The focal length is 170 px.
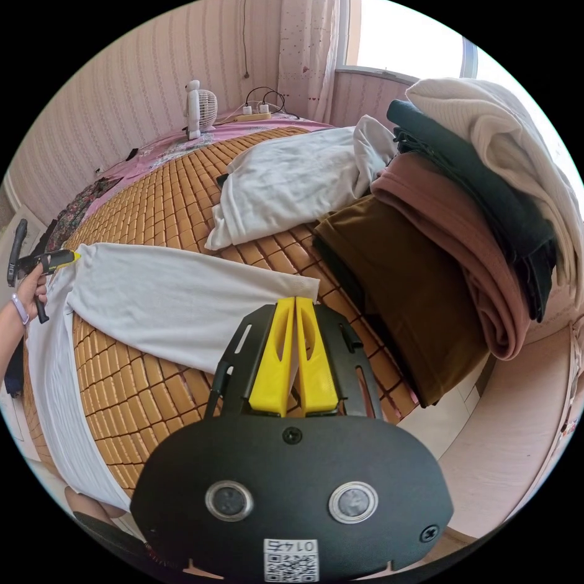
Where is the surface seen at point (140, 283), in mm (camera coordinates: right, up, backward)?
(-199, 13, -178)

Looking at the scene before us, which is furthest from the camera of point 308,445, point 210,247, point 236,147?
point 236,147

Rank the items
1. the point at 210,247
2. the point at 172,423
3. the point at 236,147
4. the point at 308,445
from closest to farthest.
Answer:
the point at 308,445 → the point at 172,423 → the point at 210,247 → the point at 236,147

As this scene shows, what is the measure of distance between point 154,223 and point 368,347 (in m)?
0.394

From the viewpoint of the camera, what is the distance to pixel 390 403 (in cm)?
12.6

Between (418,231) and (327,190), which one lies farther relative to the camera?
(327,190)

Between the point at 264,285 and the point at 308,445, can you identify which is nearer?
the point at 308,445

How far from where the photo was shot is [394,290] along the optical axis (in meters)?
0.135

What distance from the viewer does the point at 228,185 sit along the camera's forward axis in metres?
0.209

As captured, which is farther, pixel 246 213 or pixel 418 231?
pixel 246 213

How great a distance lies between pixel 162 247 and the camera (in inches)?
7.80

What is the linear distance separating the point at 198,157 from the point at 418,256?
61.9 centimetres

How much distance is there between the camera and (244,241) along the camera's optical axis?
19.7cm

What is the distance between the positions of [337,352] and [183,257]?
208 millimetres

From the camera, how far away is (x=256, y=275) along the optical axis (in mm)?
174

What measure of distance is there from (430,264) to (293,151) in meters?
0.256

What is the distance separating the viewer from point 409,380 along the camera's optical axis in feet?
0.412

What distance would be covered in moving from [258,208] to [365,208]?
122mm

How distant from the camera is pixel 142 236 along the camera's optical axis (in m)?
0.243

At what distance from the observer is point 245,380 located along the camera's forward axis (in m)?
0.063

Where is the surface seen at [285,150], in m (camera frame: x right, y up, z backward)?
(-0.009, 0.227, -0.227)

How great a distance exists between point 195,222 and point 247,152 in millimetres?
151

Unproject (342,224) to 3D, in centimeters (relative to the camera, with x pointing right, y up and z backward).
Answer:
(5.2, 7.0, -16.8)
